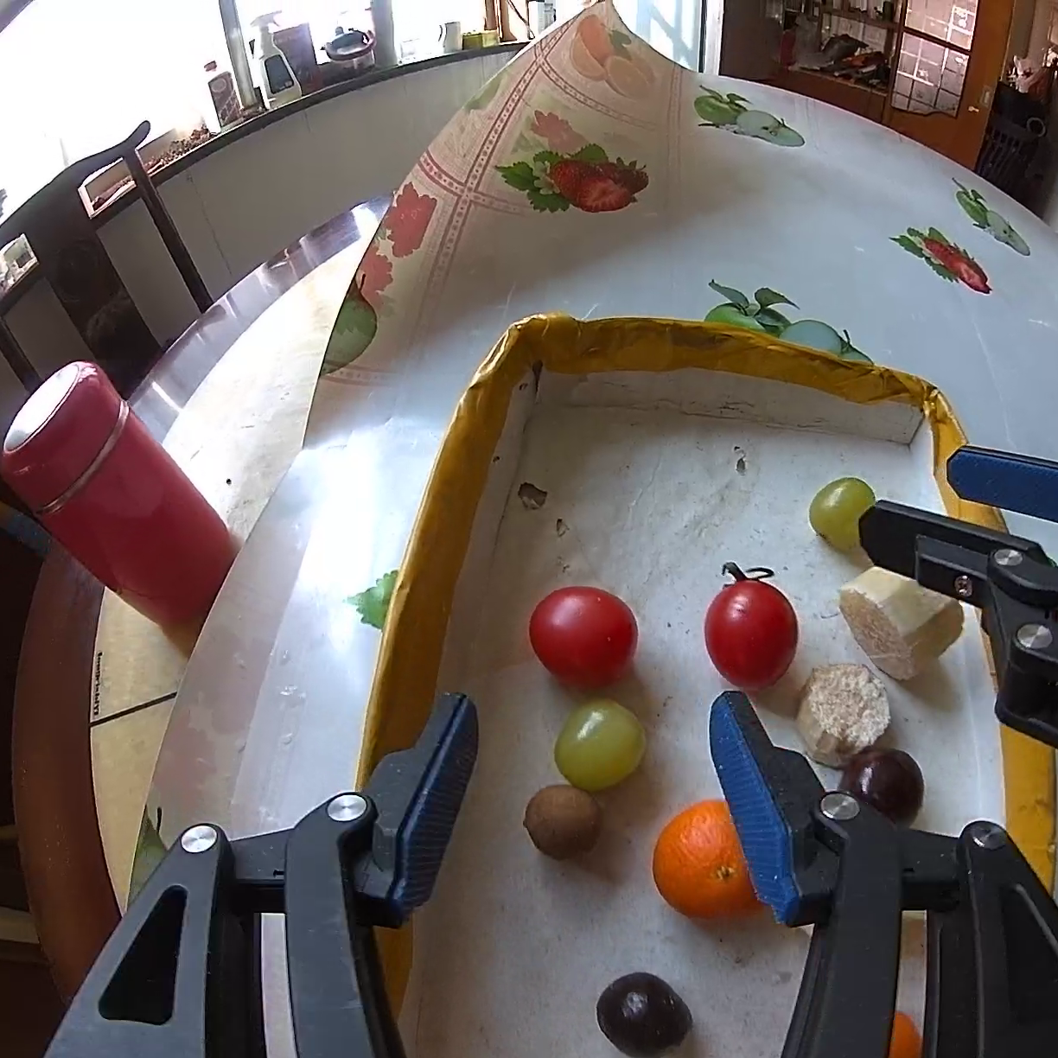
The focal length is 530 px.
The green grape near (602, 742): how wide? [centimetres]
2.2 cm or so.
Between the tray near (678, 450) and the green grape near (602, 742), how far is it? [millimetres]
Somewhere around 116 mm.
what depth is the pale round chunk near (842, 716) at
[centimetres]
The depth is 13.6 cm.
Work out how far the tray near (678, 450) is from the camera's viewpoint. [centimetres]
Depth: 19.9 cm.
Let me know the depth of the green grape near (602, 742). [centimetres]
Its depth is about 13.1 cm.
